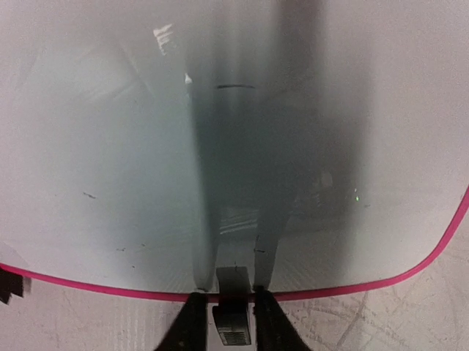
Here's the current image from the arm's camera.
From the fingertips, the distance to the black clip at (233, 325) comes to 1 cm.
